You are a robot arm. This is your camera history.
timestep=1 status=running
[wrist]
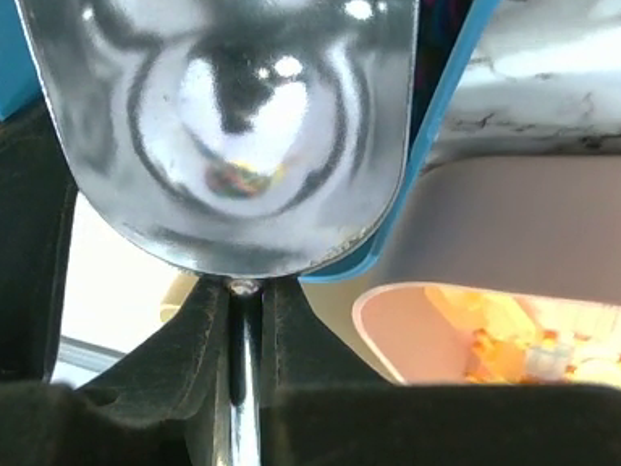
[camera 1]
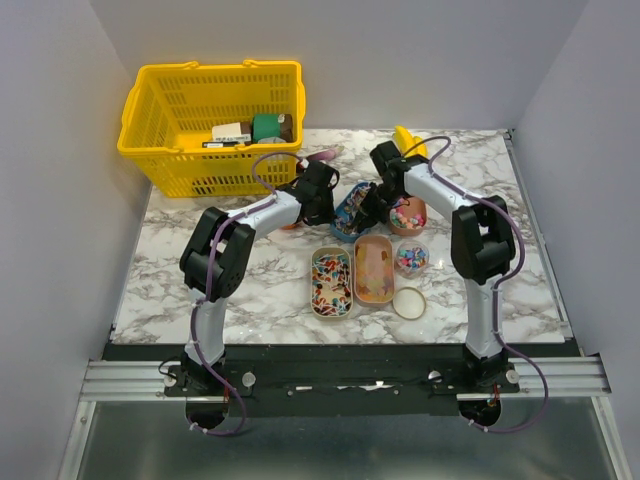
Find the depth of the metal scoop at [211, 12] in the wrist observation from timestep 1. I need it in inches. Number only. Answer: 3.4
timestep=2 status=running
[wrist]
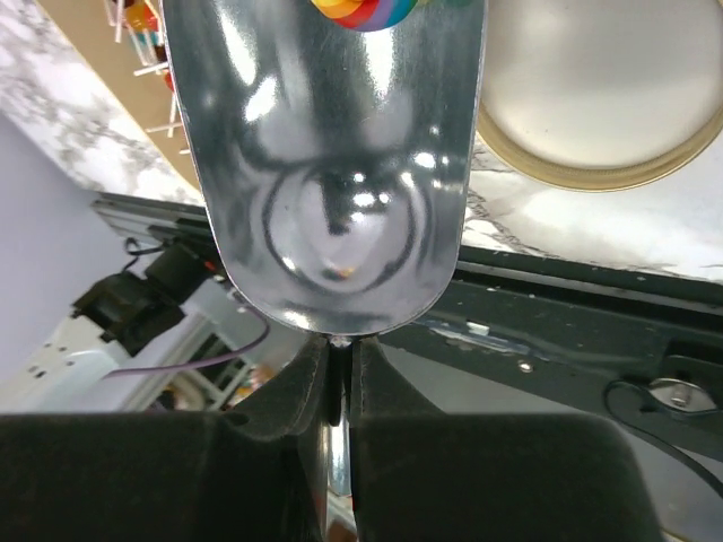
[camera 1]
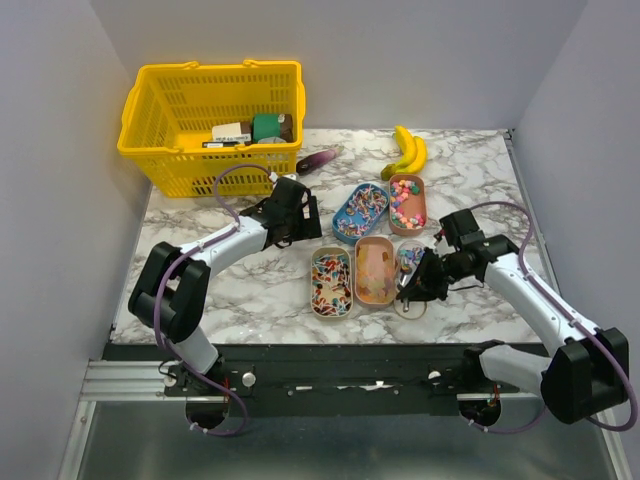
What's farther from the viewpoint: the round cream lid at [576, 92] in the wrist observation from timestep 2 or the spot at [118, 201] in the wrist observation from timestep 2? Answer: spot at [118, 201] in the wrist observation from timestep 2
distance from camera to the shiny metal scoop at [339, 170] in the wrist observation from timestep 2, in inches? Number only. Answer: 3.9
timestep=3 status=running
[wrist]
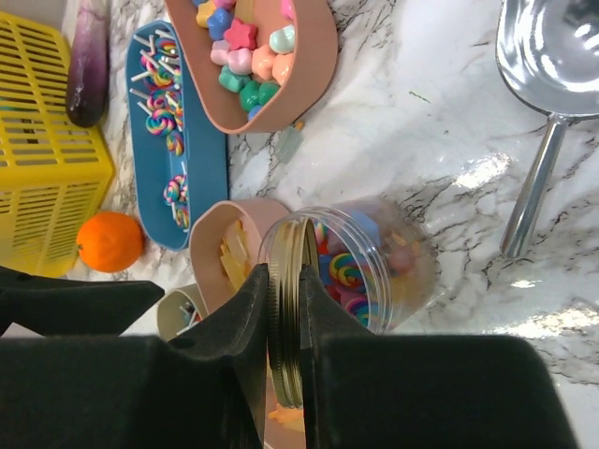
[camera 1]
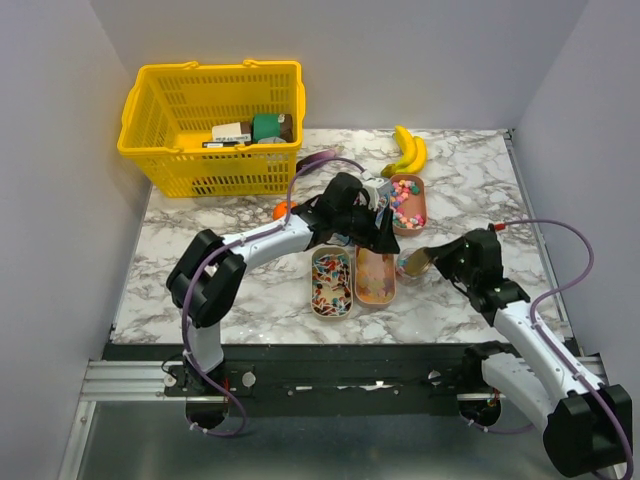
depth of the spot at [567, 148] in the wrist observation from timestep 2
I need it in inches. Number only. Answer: 6.9
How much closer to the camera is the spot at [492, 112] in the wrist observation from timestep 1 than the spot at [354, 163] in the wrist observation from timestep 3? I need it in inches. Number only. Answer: 3.3
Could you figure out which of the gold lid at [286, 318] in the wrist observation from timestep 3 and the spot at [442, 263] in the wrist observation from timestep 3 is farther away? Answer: spot at [442, 263] in the wrist observation from timestep 3
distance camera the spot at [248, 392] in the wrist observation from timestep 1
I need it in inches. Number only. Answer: 4.1
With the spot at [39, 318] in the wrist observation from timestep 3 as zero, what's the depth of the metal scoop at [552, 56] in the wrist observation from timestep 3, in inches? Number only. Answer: -3.2
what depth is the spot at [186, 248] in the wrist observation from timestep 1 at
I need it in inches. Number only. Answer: 4.5
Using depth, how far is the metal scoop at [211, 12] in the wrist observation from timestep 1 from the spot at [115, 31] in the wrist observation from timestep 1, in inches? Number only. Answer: 0.6
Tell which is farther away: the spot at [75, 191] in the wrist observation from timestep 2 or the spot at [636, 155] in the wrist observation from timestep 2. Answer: spot at [75, 191] in the wrist observation from timestep 2
